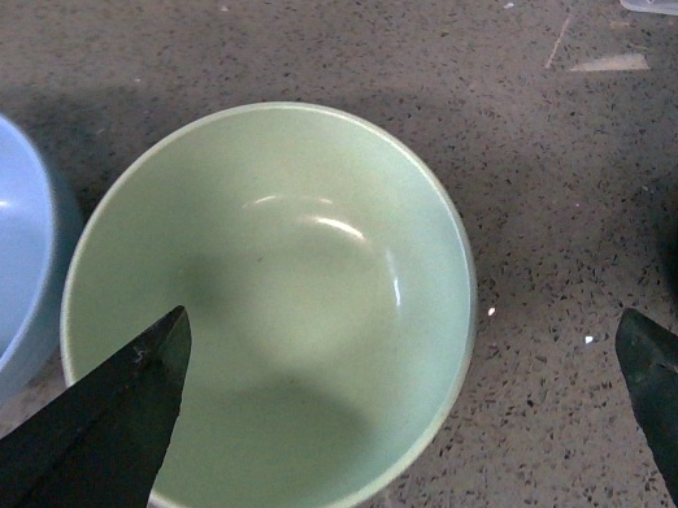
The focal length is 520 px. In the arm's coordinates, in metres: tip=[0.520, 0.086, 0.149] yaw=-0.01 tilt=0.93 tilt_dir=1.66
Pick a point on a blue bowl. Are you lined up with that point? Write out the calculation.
Blue bowl: pixel (8, 221)
Where the gripper would land, going straight down: (406, 366)
Offset right in the picture ≈ -0.178 m
Offset up in the picture ≈ 0.063 m
Picture right, in the arm's axes = (cos(yaw), sin(yaw)) = (cos(-0.01), sin(-0.01)) = (1.000, -0.010)
Picture up, in the arm's axes = (-sin(yaw), cos(yaw)) = (0.010, 1.000)
Move = offset right * picture right + offset up * picture up = -0.178 * (1.000, -0.010) + 0.063 * (0.010, 1.000) = (-0.177, 0.065) m
Target = tip + move = (0.520, 0.086) + (-0.177, 0.065) = (0.343, 0.151) m
Distance to move = sqrt((-0.177)^2 + 0.065^2) = 0.189 m
Lined up (within 0.02 m)? 0.189 >= 0.02, so no
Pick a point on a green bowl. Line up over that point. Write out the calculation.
Green bowl: pixel (308, 243)
Where the gripper would land, going straight down: (406, 366)
Offset right in the picture ≈ -0.038 m
Offset up in the picture ≈ 0.050 m
Picture right, in the arm's axes = (cos(yaw), sin(yaw)) = (cos(-0.01), sin(-0.01)) = (1.000, -0.010)
Picture up, in the arm's axes = (-sin(yaw), cos(yaw)) = (0.010, 1.000)
Move = offset right * picture right + offset up * picture up = -0.038 * (1.000, -0.010) + 0.050 * (0.010, 1.000) = (-0.037, 0.050) m
Target = tip + move = (0.520, 0.086) + (-0.037, 0.050) = (0.483, 0.136) m
Distance to move = sqrt((-0.037)^2 + 0.050^2) = 0.062 m
Already lined up (within 0.02 m)? 0.062 >= 0.02, so no
